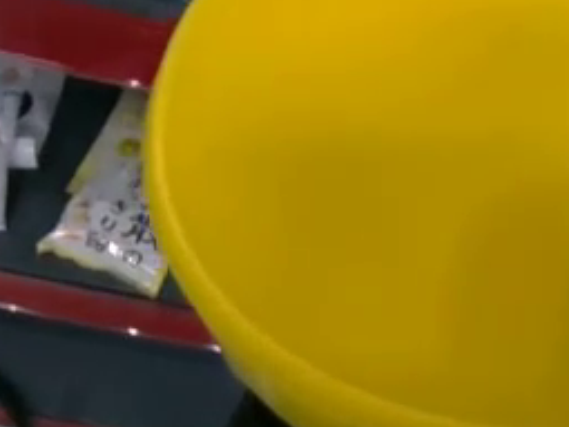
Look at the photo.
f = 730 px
Depth reading at the spot at pixel [56, 394]?
a. 0.795 meters
b. 1.161 meters
b.
How far is the spot at pixel [119, 72] to the spot at pixel [56, 394]?
a. 1.431 meters
b. 0.841 meters
c. 4.138 meters
d. 2.433 meters
b.
I want to know how far the spot at pixel [146, 405] is from the camera.
a. 1.141 meters
b. 1.717 meters
c. 2.584 meters
d. 0.758 meters
a.
Depth of the spot at pixel [119, 72] from the viewer?
a. 0.743 meters
b. 0.430 meters
c. 2.212 meters
d. 1.282 meters
b.
